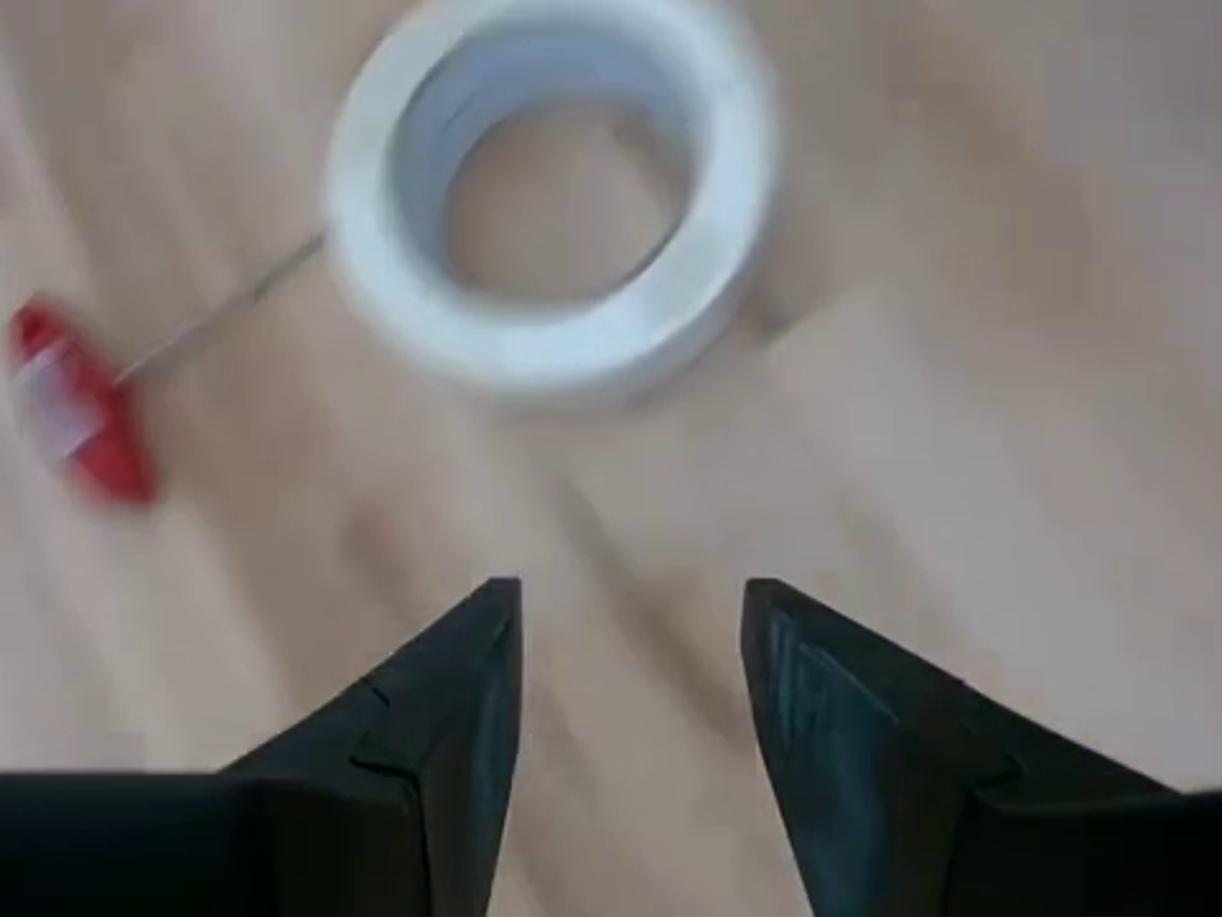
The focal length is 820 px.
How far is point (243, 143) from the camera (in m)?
0.27
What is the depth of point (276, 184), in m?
0.26
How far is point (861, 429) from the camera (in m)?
0.22
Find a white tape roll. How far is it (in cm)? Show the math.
Pixel: (482, 59)
Edge pixels: (327, 198), (770, 198)
Apparent size = 770 - 327 = 443 px
True size ≈ 11.3 cm
Depth = focal length · true size / apparent size = 820 · 11.3 / 443 = 20.9 cm
